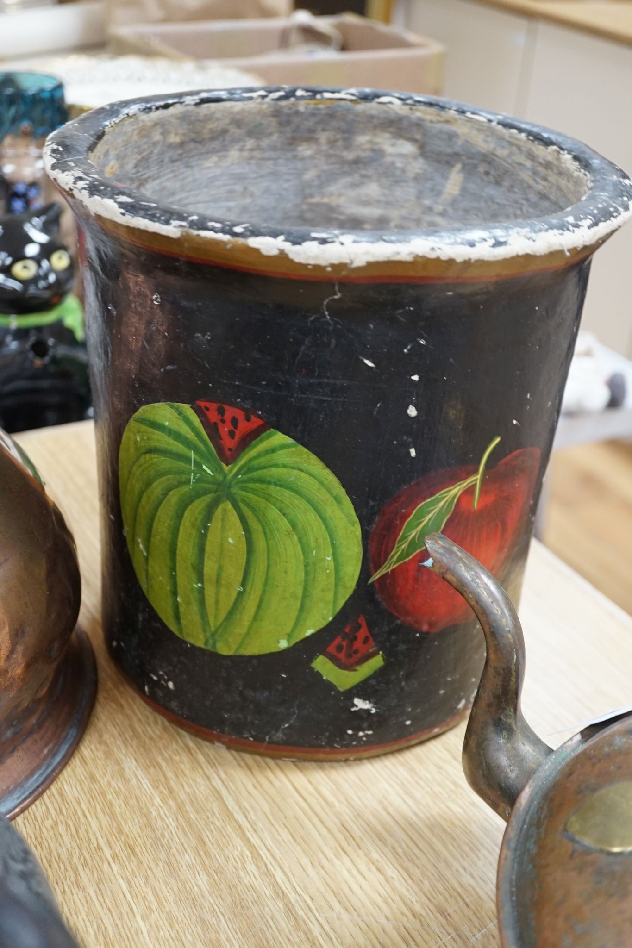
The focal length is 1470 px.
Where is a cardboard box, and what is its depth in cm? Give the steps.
Position in the image: (299, 67)
Edges: (112, 36), (441, 65)
Size in pixels = sqrt((441 - 112)**2 + (65 - 36)**2) = 330 px
True size ~ 37.1 cm
Depth = focal length * true size / size in pixels = 1470 * 37.1 / 330 = 165.3 cm
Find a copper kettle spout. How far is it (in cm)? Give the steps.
Position in the image: (498, 684)
Edges: (453, 542), (507, 818)
Size in pixels = sqrt((507 - 453)**2 + (818 - 542)**2) = 281 px
True size ~ 11.2 cm
Depth = focal length * true size / size in pixels = 1470 * 11.2 / 281 = 58.6 cm
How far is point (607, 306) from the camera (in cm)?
210.0
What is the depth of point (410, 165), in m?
0.76
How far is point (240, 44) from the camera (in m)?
1.76
